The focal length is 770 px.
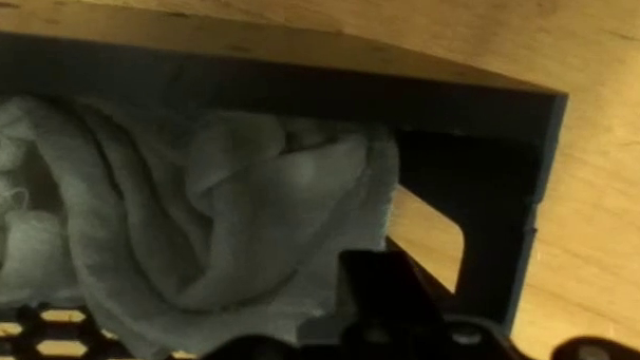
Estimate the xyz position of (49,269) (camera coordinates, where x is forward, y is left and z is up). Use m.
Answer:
(0.190, 0.069, -0.023)

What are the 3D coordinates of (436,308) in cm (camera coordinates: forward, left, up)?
(14.2, -2.1, -2.3)

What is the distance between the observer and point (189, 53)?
13.9 cm

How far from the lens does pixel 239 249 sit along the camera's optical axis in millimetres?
191

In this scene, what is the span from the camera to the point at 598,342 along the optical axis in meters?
0.13

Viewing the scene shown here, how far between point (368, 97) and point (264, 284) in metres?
0.06

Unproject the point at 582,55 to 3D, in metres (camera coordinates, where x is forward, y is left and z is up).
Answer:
(0.317, -0.101, 0.048)

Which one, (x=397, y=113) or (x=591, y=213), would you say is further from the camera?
(x=591, y=213)

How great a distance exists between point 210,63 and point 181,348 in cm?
7.6

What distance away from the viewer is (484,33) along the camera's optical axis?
0.30m

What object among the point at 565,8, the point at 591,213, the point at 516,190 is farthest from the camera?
the point at 591,213

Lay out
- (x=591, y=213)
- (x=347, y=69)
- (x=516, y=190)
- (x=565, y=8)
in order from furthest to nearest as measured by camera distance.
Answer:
(x=591, y=213) → (x=565, y=8) → (x=516, y=190) → (x=347, y=69)

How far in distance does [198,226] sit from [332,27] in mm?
114

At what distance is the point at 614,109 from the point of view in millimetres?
328

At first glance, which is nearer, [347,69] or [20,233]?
[347,69]

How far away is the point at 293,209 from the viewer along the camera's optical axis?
19.3cm

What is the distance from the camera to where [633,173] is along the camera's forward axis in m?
0.34

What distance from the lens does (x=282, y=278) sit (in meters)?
0.19

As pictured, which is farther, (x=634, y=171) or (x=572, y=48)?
(x=634, y=171)

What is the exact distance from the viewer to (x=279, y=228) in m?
0.19

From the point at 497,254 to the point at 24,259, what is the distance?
11.5 cm

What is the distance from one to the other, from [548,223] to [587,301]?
0.146ft

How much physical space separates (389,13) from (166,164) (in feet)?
0.40
